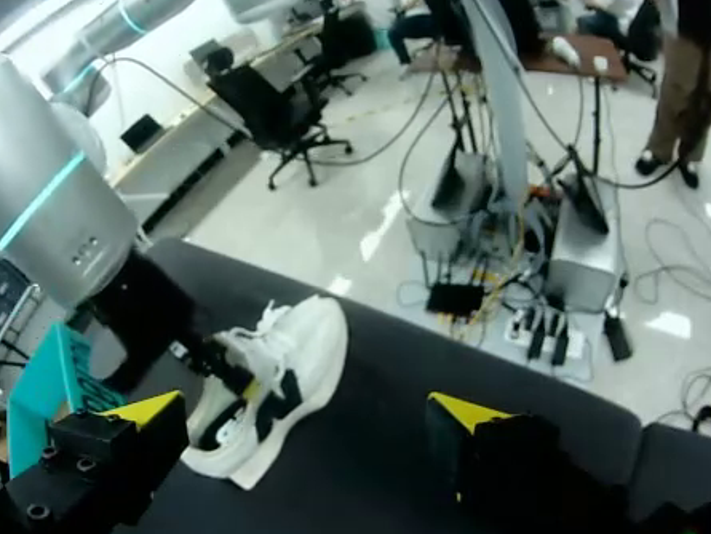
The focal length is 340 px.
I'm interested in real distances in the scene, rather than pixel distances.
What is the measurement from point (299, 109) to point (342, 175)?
1.764 ft

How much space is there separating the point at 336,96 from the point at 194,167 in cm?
168.5

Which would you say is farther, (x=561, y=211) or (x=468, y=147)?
(x=468, y=147)

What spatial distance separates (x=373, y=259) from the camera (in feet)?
5.225

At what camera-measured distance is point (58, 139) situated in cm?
14.3

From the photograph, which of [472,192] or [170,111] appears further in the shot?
[170,111]

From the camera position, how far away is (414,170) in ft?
6.374

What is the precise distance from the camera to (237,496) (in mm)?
350

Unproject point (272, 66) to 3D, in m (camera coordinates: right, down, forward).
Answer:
(-0.884, -2.329, 3.325)

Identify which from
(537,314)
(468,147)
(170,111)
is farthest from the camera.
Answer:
(170,111)

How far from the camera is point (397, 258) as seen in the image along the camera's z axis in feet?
5.074

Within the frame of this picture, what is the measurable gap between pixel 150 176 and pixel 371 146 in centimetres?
216.8

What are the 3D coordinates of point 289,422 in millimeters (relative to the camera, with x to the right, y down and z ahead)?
(-76, 193, 381)

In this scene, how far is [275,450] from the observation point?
0.375 m

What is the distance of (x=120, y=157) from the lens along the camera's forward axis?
7.923 feet

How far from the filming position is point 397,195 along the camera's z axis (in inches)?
72.67

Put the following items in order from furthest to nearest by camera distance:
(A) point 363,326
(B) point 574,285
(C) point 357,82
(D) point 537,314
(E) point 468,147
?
(C) point 357,82 > (E) point 468,147 > (D) point 537,314 > (B) point 574,285 > (A) point 363,326

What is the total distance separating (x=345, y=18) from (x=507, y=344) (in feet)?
14.504

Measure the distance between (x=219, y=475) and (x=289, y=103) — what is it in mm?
2208

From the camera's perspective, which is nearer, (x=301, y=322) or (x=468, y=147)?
(x=301, y=322)

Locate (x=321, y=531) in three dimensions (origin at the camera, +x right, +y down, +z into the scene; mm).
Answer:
(-26, 299, 296)

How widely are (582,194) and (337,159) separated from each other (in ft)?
5.804

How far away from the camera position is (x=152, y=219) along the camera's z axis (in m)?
2.909
